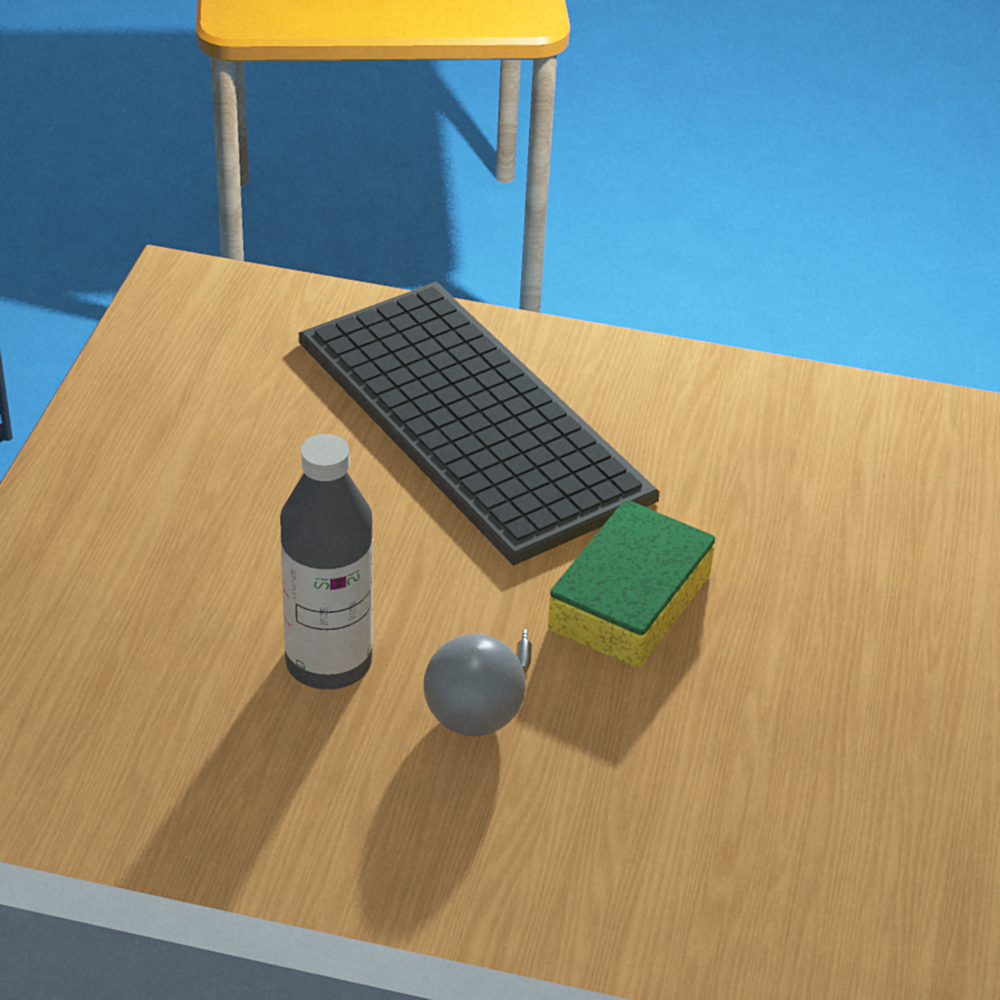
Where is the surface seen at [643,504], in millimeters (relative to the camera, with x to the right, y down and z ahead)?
(105, 3, 1636)

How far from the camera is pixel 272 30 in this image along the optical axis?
2601mm

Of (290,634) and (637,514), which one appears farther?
(637,514)

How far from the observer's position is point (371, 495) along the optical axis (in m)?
1.641

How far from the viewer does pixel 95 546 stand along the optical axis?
158.9cm

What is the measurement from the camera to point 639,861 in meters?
1.397

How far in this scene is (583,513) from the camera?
63.55 inches

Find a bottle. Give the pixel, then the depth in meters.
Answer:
[327, 570], 1.421 meters

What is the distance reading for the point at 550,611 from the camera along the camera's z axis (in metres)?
1.530

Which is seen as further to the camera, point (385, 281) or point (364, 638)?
point (385, 281)

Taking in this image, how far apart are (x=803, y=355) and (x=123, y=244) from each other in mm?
936

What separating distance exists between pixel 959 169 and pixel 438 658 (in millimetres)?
2053

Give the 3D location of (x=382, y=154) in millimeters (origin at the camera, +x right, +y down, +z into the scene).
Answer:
(-171, -502, 3245)

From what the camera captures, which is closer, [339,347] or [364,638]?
[364,638]

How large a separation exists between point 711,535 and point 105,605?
16.71 inches

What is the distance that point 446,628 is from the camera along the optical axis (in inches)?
60.70

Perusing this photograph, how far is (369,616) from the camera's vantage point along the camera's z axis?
1477 millimetres

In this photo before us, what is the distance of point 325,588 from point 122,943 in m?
0.546

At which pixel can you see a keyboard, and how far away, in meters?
[477,421], 1.682 meters
